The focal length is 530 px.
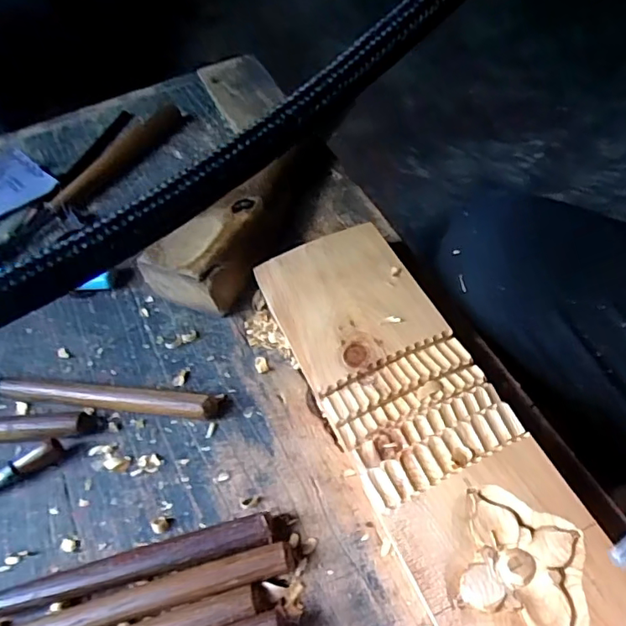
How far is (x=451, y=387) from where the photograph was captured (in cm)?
32.1

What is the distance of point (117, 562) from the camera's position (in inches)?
12.01

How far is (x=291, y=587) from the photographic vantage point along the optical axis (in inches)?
11.33

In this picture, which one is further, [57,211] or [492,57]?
[492,57]

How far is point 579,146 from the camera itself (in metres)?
1.244

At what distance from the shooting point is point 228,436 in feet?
1.171

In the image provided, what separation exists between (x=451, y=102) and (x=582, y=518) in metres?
1.440

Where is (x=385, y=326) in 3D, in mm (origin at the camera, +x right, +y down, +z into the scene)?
(50, 10, 355)

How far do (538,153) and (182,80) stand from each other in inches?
35.39

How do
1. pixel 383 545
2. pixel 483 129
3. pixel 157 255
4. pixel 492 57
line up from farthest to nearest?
pixel 492 57
pixel 483 129
pixel 157 255
pixel 383 545

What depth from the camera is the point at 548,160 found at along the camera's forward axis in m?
1.216

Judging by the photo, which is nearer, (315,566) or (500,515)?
(500,515)

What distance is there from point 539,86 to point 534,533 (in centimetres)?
160.8

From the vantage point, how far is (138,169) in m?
0.556

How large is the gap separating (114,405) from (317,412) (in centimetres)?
13.9

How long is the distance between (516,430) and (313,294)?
0.540ft

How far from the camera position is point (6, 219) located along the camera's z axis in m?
0.534

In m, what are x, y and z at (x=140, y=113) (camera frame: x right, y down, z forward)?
(-0.179, -0.208, 0.620)

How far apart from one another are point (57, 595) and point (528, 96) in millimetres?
1648

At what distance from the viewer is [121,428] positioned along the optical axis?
1.239ft

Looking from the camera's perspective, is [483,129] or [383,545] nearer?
[383,545]

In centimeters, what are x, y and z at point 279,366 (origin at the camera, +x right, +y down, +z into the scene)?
(-2.2, 4.0, 38.6)

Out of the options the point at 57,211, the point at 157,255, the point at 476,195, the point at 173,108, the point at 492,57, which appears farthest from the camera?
the point at 492,57
